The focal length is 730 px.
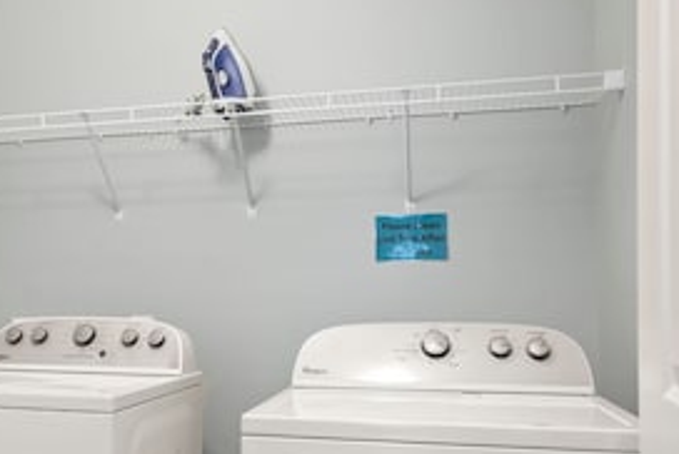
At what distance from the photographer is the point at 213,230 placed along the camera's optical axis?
2.56 meters

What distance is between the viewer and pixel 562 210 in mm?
2471

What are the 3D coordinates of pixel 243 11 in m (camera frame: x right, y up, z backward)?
(-0.36, 0.76, -2.65)

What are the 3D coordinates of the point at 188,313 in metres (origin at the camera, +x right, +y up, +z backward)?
(-0.55, -0.31, -2.54)

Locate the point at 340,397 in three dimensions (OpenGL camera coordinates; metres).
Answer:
(0.00, -0.44, -1.86)

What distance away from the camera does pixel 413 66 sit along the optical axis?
101 inches

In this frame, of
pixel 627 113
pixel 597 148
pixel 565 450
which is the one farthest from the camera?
pixel 597 148

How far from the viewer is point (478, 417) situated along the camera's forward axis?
5.05ft

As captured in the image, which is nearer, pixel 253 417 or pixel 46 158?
pixel 253 417

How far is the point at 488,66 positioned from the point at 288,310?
40.7 inches

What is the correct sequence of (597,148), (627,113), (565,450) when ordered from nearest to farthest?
1. (565,450)
2. (627,113)
3. (597,148)

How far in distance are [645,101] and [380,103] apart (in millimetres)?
1570

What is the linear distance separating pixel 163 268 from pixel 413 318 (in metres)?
0.89

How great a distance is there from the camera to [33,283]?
261 cm

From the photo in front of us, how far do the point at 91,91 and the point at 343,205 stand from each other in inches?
41.4

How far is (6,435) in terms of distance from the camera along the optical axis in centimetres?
160

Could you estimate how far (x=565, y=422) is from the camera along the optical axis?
148 centimetres

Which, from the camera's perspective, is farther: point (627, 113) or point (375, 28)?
point (375, 28)

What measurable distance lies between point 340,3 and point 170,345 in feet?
4.31

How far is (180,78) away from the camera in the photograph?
263 centimetres

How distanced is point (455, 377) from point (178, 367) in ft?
2.63

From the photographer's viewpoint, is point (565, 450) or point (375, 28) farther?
point (375, 28)

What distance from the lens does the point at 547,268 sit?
8.06 feet
